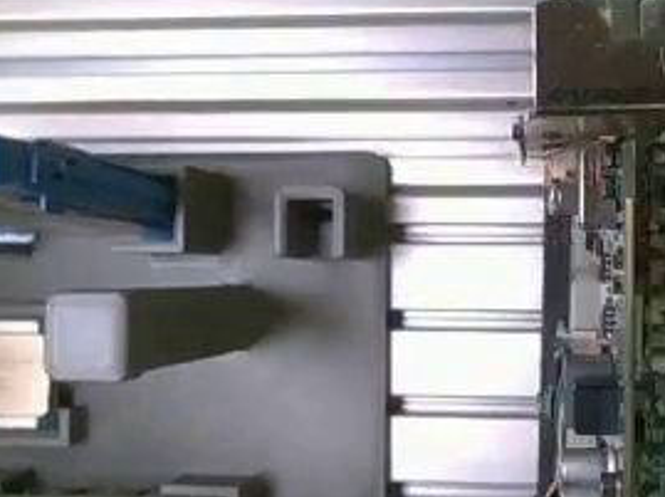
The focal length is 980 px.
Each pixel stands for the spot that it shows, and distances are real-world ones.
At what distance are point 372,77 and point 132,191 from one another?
12.6 centimetres

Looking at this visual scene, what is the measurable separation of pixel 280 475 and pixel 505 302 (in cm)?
13.0

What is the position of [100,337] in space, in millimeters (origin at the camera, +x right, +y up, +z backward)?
(-72, -28, -326)

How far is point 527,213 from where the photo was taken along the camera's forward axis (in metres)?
0.44

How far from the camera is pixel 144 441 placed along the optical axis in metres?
0.47

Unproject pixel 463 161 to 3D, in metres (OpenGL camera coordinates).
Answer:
(0.061, 0.040, -0.446)

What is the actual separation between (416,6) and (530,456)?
0.21m

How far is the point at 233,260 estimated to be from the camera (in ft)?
1.53

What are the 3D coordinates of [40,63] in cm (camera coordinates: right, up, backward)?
(-13.9, 9.0, -50.4)

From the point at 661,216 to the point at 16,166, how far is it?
0.25 metres

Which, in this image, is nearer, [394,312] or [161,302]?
[161,302]

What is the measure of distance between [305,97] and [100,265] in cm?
12.5

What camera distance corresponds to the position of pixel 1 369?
0.48m

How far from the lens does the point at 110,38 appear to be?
1.615ft

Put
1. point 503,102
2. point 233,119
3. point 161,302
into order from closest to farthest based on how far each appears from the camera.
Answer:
point 161,302
point 503,102
point 233,119

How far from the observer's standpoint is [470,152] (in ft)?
1.46

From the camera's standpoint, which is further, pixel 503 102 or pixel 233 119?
pixel 233 119

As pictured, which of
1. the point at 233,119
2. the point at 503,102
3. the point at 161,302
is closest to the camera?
the point at 161,302

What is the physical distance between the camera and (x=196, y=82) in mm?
481

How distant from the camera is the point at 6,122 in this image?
1.657 feet

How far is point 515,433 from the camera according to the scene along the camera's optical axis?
1.429 ft

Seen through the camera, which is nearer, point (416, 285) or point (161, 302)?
point (161, 302)

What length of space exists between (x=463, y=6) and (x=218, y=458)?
0.24 m
